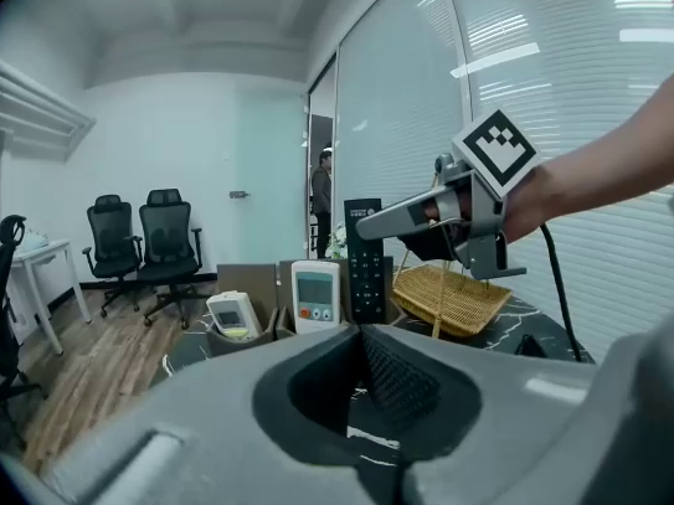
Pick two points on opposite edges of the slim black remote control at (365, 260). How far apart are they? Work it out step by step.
Physical span ≈ 4.1 cm
Edges: (348, 262), (383, 260)
Span in the image = √((383 - 348)² + (262 - 260)²) = 35 px
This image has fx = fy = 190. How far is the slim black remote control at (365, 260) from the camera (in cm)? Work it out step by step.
Depth = focal length × physical span / span in the image = 190 × 4.1 / 35 = 22.3 cm
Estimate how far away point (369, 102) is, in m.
0.988
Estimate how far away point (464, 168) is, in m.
0.150
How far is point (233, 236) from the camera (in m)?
1.888
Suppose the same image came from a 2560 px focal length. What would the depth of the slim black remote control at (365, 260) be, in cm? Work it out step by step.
Depth = focal length × physical span / span in the image = 2560 × 4.1 / 35 = 299.9 cm
